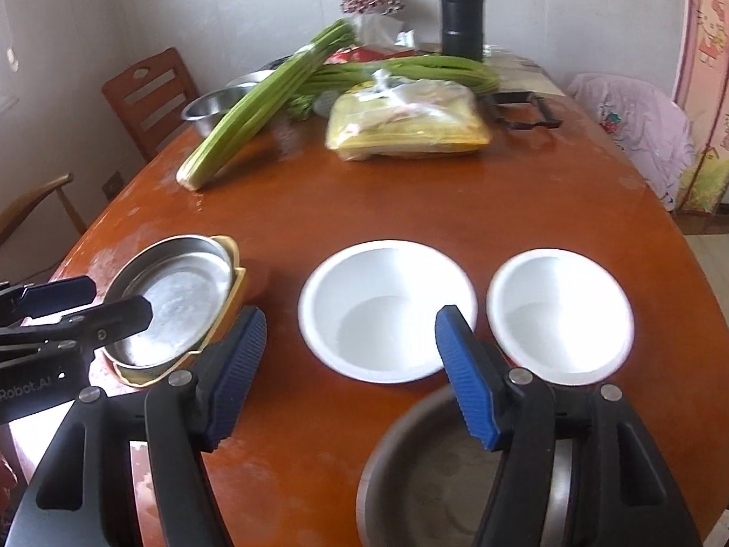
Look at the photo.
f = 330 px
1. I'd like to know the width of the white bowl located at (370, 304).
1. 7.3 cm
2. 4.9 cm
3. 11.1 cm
3
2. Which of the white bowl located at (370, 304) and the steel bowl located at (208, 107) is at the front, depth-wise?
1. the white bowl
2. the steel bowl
1
